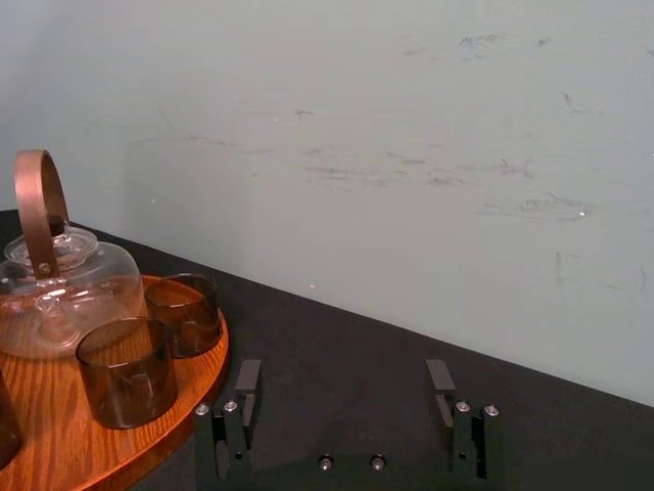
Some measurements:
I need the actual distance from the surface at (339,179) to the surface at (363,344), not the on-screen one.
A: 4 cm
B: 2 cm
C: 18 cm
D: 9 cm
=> C
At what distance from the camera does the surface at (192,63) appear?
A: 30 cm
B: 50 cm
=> B
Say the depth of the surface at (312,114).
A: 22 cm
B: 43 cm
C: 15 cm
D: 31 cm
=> B
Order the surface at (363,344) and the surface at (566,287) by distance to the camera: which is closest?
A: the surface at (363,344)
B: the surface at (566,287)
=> B
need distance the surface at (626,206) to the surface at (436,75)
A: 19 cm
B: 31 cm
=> A
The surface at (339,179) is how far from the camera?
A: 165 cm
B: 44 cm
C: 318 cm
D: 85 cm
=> B
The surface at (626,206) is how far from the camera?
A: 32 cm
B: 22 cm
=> A
